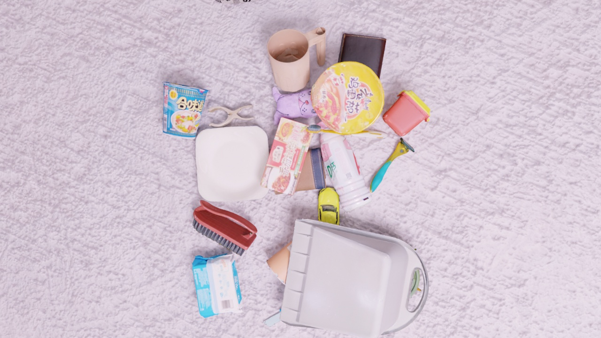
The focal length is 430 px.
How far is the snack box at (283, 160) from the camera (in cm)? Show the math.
Edges: (298, 122), (275, 191)
True size: about 15.5 cm
Size in pixels = sqrt((298 - 275)^2 + (191 - 122)^2) = 73 px
Distance = focal length * true size / size in pixels = 430 * 15.5 / 73 = 91.3 cm
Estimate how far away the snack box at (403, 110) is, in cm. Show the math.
Edges: (391, 128), (421, 99)
True size: about 8.6 cm
Size in pixels = sqrt((421 - 391)^2 + (128 - 99)^2) = 42 px
Distance = focal length * true size / size in pixels = 430 * 8.6 / 42 = 88.0 cm
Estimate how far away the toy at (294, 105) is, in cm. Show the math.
Edges: (274, 114), (316, 114)
True size: about 9.1 cm
Size in pixels = 316 - 274 = 42 px
Distance = focal length * true size / size in pixels = 430 * 9.1 / 42 = 93.2 cm
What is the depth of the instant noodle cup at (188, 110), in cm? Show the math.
Edges: (185, 85), (185, 137)
True size: about 11.3 cm
Size in pixels = 137 - 85 = 52 px
Distance = focal length * true size / size in pixels = 430 * 11.3 / 52 = 93.4 cm
